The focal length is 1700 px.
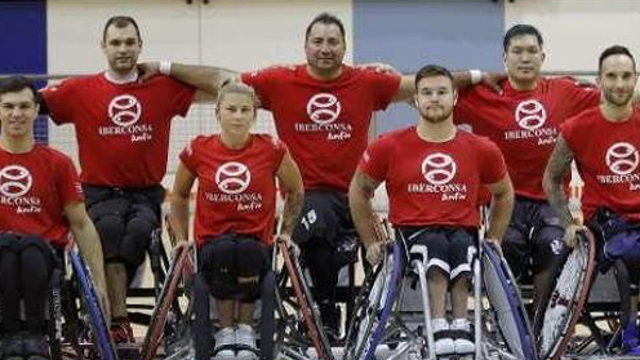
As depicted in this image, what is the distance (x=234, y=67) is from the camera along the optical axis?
15.8 meters

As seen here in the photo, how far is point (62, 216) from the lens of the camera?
7180 millimetres

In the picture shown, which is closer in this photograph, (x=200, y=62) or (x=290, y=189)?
(x=290, y=189)

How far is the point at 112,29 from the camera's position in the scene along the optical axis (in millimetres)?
7950

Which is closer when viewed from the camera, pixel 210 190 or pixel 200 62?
pixel 210 190

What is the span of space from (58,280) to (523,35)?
8.55 ft

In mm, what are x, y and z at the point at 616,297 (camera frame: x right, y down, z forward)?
(1310, 519, 7601)

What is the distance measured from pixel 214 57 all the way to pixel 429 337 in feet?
29.9

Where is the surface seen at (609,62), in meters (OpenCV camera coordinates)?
(1.27, -0.51, 7.49)

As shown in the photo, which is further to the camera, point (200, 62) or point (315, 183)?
point (200, 62)

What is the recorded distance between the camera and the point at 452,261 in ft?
23.3

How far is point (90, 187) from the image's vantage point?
26.3ft

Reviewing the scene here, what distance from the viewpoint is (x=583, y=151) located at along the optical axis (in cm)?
756

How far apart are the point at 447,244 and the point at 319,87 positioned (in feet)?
4.29

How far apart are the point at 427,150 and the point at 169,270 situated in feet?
4.08

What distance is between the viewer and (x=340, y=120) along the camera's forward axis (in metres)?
8.07

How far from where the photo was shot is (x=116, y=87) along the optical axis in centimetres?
805

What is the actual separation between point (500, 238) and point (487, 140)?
17.3 inches

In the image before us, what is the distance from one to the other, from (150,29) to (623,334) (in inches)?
365

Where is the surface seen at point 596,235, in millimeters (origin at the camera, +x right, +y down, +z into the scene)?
(1200, 240, 7439)

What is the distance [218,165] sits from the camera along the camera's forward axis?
7.29 meters
